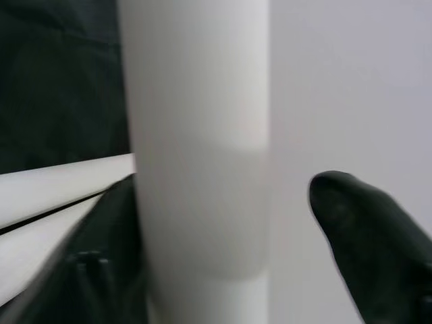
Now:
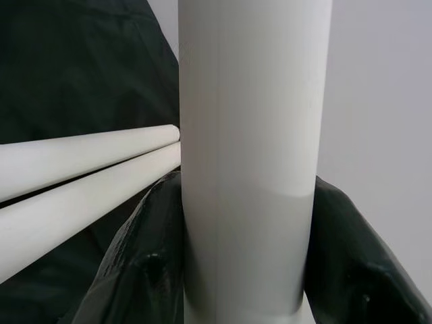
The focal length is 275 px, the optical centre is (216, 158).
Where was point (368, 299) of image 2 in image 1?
on the gripper
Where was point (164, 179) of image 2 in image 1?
on the gripper
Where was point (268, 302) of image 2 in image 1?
out of view
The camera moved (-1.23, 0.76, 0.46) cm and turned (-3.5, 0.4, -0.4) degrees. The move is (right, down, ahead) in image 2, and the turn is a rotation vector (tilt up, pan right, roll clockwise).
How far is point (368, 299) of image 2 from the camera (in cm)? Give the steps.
Match in image 1: it moves with the camera, so can't triangulate
Depth by eye ≈ 5.7 cm
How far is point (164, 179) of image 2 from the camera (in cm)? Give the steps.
Match in image 1: it moves with the camera, so can't triangulate
Depth by eye ≈ 8.0 cm
